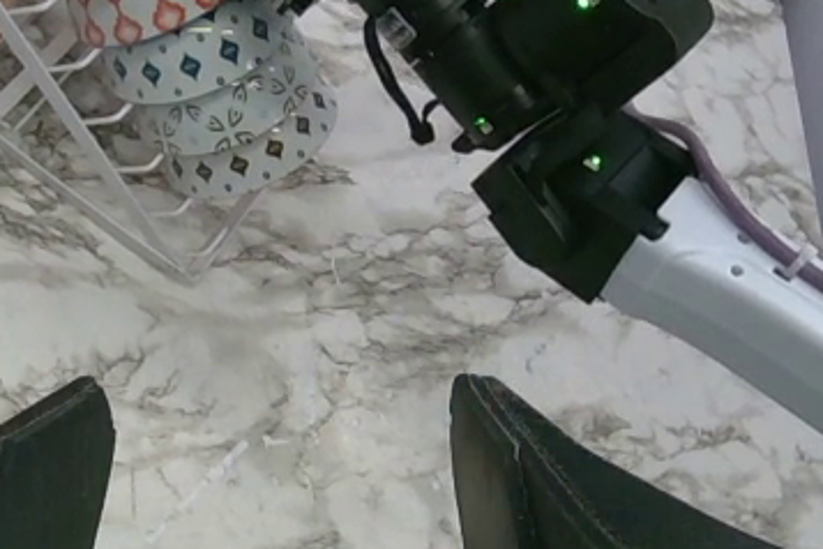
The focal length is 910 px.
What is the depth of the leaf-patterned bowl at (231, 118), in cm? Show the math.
Actual size ≈ 10.0 cm
Edge pixels: (158, 142), (317, 68)
Size in the image = √((317 - 158)² + (142 - 68)²) = 175 px
Depth = focal length · actual size / size in the image = 910 · 10.0 / 175 = 52.0 cm
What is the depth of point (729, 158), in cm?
90.8
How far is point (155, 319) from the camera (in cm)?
59.5
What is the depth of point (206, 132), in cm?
50.2
